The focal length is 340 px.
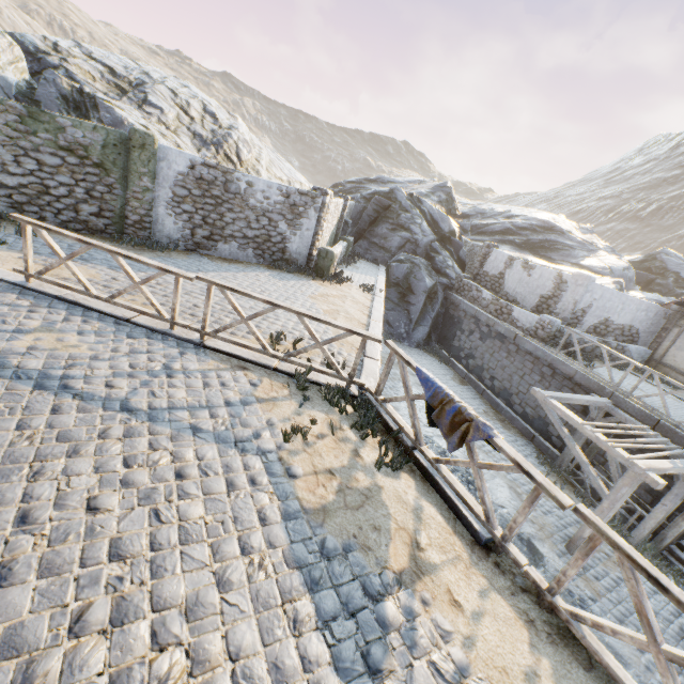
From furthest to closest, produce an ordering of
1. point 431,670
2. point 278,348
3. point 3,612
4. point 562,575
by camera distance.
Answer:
point 278,348
point 562,575
point 431,670
point 3,612

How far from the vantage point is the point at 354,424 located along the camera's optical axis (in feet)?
17.1

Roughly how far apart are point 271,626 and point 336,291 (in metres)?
10.8

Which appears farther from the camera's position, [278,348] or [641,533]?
[641,533]

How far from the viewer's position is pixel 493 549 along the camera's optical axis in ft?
13.4

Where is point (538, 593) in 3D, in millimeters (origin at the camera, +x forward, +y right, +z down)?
(3756, 2154, 2764)

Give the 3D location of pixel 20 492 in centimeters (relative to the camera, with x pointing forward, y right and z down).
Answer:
(313, -294, 138)

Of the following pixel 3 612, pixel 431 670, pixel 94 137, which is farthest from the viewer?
pixel 94 137

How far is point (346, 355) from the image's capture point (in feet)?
25.9

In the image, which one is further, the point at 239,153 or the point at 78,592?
the point at 239,153

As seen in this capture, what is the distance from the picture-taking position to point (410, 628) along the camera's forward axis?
306 cm

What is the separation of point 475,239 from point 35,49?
26.5m

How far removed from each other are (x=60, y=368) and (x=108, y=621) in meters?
3.57

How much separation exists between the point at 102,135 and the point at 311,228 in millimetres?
6798

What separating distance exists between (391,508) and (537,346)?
12824 mm

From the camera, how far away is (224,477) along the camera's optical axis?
12.9ft

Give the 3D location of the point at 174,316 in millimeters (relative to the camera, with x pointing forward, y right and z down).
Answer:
(6367, -3114, -468)

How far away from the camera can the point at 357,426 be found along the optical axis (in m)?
5.54

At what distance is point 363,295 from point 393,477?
30.8 ft

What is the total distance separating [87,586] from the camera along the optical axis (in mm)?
2654

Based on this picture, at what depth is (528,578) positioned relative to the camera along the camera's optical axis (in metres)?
3.72

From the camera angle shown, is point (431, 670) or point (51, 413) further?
point (51, 413)

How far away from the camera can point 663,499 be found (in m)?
9.45
